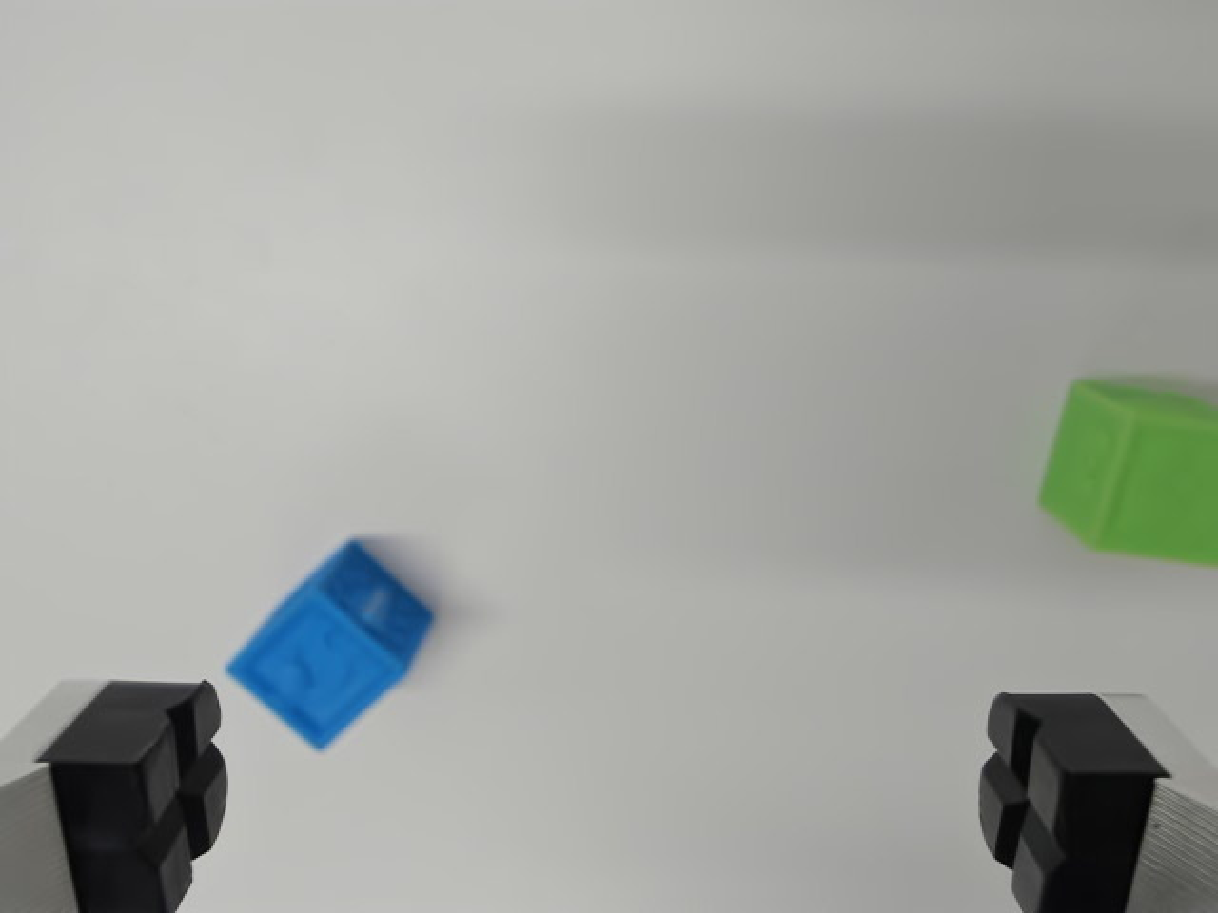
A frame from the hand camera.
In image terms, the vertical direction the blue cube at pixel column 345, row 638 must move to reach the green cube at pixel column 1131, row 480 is up.
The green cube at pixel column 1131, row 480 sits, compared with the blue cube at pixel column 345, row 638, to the right in the photo.
